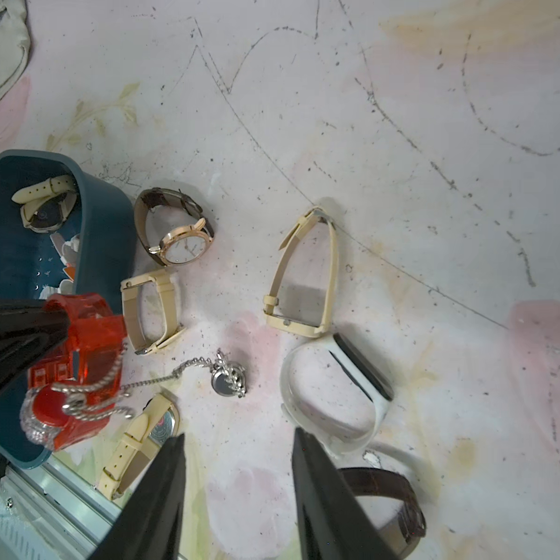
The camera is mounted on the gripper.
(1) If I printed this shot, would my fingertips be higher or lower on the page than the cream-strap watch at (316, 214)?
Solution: Lower
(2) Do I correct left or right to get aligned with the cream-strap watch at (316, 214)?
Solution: Right
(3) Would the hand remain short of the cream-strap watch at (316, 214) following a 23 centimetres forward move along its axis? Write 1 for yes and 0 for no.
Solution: 0
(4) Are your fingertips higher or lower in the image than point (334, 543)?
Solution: Higher
